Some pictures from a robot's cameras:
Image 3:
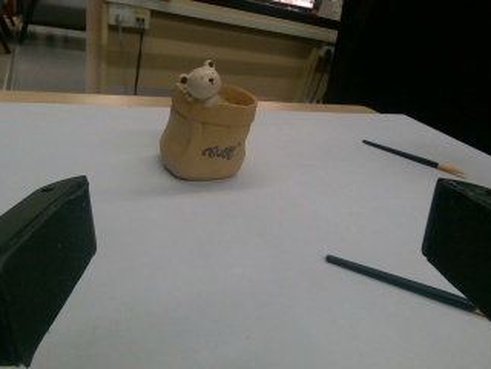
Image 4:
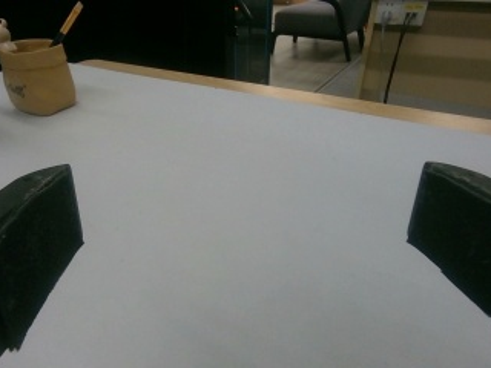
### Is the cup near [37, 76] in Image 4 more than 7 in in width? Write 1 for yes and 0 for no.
0

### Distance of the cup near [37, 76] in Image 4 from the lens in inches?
15.3 in

